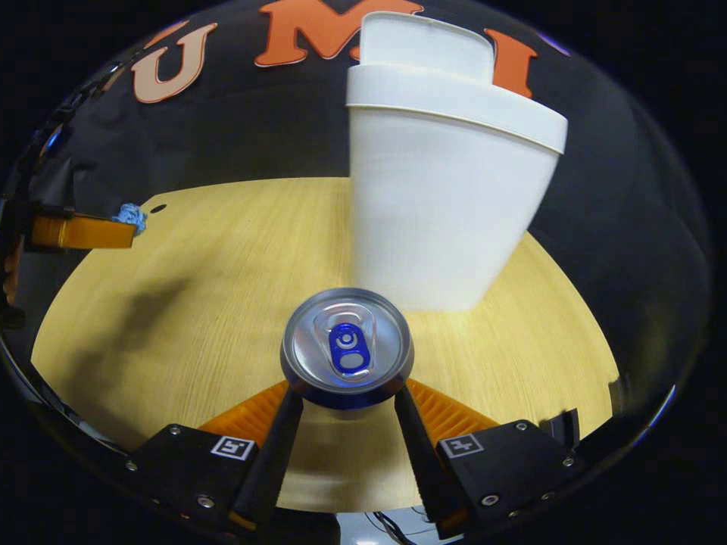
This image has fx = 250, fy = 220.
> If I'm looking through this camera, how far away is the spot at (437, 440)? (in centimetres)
about 7.1 cm
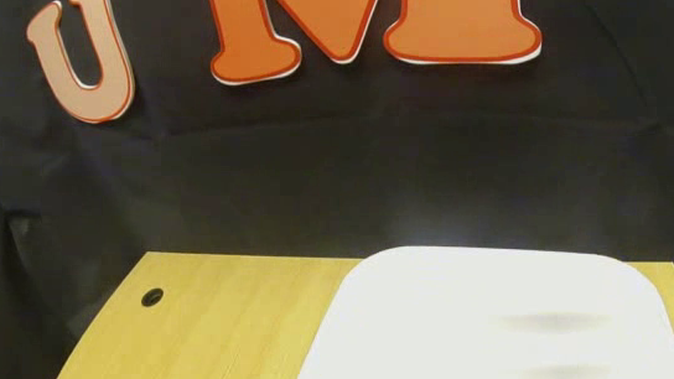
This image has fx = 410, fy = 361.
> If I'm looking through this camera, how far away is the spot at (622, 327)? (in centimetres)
about 15.8 cm
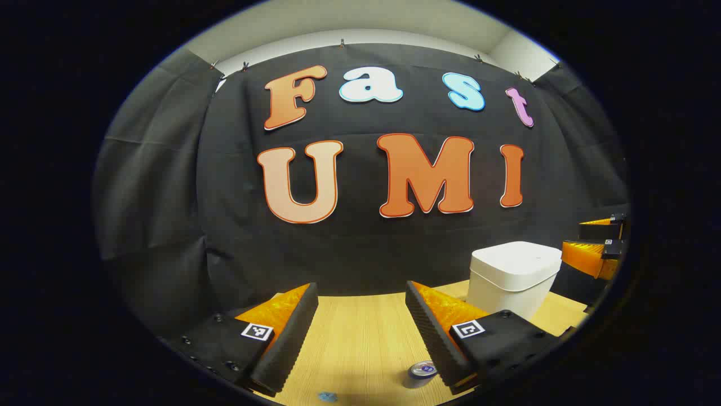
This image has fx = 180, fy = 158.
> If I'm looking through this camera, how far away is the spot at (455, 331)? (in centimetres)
about 5.7 cm
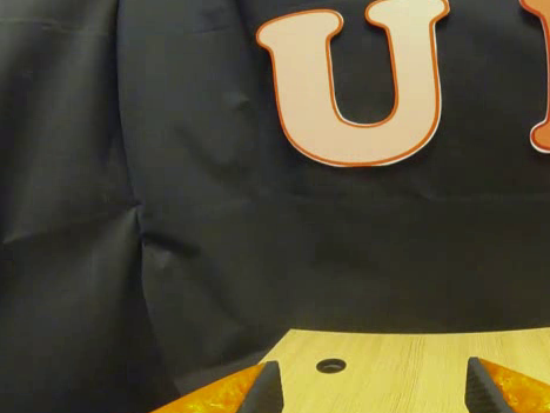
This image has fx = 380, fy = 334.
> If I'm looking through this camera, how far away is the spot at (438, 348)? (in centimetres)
about 55.9 cm
